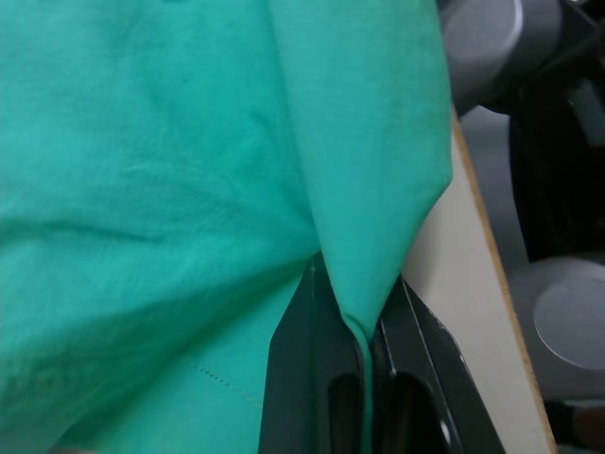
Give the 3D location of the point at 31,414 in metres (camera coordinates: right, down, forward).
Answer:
(-0.061, 0.043, 0.082)

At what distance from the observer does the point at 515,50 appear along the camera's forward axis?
272 mm

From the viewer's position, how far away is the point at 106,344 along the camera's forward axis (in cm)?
8.2

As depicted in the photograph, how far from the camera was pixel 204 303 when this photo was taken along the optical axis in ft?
0.28

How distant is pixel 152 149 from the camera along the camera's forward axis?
85mm

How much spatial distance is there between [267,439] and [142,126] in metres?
0.07

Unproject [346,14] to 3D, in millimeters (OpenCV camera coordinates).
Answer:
(8, -40, 69)

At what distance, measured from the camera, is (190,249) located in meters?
0.08

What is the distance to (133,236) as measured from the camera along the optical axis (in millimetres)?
83

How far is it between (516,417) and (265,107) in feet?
0.38

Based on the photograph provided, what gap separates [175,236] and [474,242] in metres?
0.10

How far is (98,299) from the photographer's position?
0.261 feet

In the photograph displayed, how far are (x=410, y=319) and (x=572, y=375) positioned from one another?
0.26 metres

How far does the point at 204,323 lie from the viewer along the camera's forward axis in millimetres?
90

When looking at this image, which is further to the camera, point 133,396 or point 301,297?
point 133,396

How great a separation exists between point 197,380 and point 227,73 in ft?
0.26

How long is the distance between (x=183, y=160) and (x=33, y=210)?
0.03 m

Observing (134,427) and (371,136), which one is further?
(134,427)

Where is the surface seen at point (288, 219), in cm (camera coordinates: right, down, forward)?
(-0.3, -0.1, 8.9)

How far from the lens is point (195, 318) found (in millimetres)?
88

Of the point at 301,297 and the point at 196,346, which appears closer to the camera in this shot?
the point at 301,297
